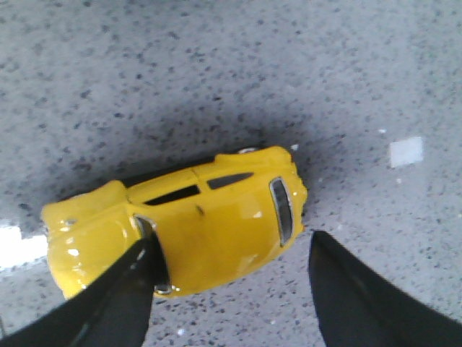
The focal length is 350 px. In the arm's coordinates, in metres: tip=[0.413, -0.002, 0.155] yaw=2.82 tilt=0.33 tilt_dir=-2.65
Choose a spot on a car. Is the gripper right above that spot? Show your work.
Car: pixel (219, 218)
Going straight down, the gripper lands at: (235, 259)
Gap right in the picture ≈ -0.006 m
Gap up in the picture ≈ 0.014 m
Picture right, in the arm's axes = (cos(yaw), sin(yaw)) = (cos(2.82), sin(2.82)) = (-0.949, 0.316)
Picture up, in the arm's axes = (-sin(yaw), cos(yaw)) = (-0.316, -0.949)
Move = gap right × picture right + gap up × picture up = -0.006 × (-0.949, 0.316) + 0.014 × (-0.316, -0.949) = (0.001, -0.015) m
Goal = tip + move = (0.413, -0.002) + (0.001, -0.015) = (0.414, -0.017) m
Length of the move = √(0.001² + (-0.015)²) = 0.015 m
Lined up (within 0.02 m)? 0.015 < 0.02, so yes
